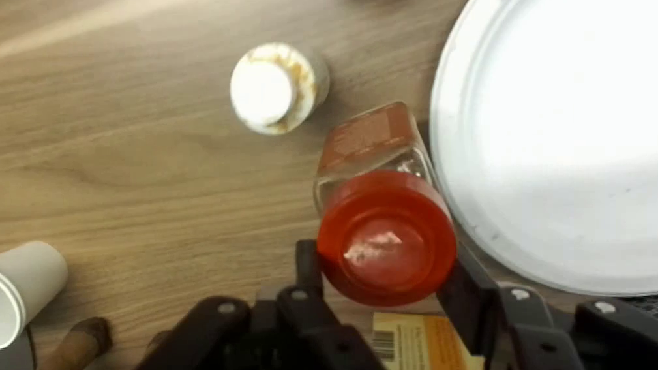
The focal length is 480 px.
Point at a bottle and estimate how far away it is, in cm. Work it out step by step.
Position in the image: (386, 231)
Edges: (319, 231), (436, 191)
Size in pixels = sqrt((436 - 319)^2 + (231 - 191)^2) = 124 px
Actual size ≈ 3.8 cm
Distance = focal length * actual size / size in pixels = 480 * 3.8 / 124 = 14.7 cm
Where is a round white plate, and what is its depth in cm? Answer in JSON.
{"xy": [571, 92], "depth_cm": 26.8}
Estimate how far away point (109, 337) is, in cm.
38.9
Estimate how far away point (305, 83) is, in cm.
22.2
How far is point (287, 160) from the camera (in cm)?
31.5
